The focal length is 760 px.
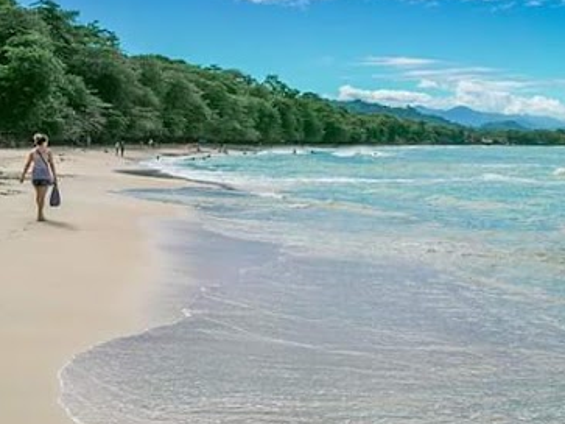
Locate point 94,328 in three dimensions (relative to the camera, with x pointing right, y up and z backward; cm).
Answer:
(-180, -111, -729)

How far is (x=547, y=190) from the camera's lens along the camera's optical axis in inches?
1473

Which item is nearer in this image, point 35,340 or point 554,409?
point 554,409

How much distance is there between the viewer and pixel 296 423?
16.6 ft

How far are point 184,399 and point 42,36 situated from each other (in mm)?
55717

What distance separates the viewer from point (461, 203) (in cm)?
2736

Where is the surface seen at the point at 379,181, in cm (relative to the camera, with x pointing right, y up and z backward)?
(505, 160, -3976)

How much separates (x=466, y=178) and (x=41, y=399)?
44467 millimetres

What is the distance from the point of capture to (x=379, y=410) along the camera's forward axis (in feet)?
17.7

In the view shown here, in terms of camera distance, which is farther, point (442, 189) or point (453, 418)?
point (442, 189)

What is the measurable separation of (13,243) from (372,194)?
20216mm

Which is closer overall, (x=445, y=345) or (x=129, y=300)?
(x=445, y=345)

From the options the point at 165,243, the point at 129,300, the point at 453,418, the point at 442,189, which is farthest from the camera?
the point at 442,189

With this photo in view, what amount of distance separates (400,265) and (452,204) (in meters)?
15.1

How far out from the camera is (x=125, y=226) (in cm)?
1541

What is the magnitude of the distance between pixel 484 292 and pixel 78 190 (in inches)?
650

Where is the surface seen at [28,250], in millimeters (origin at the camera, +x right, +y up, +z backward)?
(-3763, -563, -11250)

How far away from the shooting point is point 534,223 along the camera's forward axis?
69.3 feet

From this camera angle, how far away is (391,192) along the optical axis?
32.0 metres

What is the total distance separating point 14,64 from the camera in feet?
170

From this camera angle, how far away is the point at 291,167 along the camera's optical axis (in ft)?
180

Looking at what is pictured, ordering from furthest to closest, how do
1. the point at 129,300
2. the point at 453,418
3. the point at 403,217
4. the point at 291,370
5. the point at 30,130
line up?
the point at 30,130 → the point at 403,217 → the point at 129,300 → the point at 291,370 → the point at 453,418

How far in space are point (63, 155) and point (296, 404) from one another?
45452 millimetres
